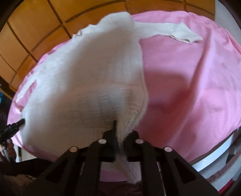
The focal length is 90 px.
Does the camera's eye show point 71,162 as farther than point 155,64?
No

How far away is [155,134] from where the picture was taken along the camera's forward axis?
0.12m

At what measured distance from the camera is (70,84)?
0.614 ft

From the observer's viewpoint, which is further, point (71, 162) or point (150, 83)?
point (150, 83)

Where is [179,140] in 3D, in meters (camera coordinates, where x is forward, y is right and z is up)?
(0.107, 0.088, -0.058)

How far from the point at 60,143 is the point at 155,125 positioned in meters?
0.16

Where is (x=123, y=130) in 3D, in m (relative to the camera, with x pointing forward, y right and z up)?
(0.092, 0.003, -0.031)

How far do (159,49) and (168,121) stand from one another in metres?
0.17

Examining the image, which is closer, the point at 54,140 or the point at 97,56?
the point at 54,140

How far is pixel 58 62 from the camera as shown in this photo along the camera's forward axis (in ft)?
0.80

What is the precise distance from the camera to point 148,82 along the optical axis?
0.510ft

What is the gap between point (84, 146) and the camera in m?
0.12

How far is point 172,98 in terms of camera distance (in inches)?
5.26

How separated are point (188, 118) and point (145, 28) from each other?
0.31m

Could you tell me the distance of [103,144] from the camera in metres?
0.07

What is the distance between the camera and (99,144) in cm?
7.3

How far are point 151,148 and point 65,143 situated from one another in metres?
0.14
